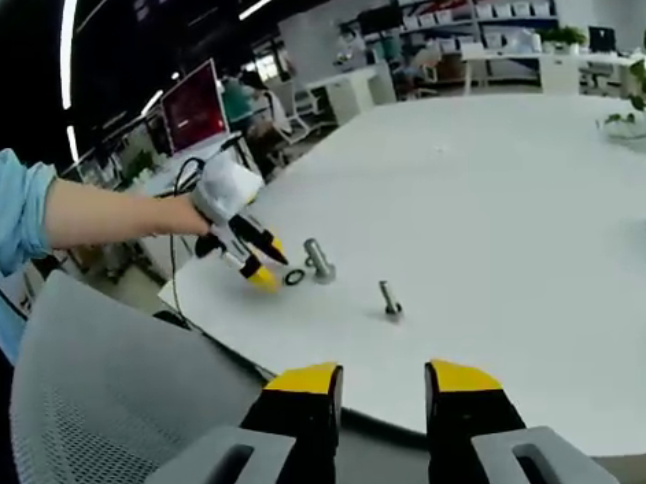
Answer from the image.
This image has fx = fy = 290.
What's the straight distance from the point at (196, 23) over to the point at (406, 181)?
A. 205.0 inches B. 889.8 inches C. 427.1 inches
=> A
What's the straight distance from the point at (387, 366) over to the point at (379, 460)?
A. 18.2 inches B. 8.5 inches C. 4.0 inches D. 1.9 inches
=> C
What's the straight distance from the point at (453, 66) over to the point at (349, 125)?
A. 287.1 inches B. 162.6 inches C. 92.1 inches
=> B
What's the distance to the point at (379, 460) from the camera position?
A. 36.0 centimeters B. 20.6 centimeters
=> B
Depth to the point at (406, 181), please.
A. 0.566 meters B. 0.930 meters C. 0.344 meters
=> A
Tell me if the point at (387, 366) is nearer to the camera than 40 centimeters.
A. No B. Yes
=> B
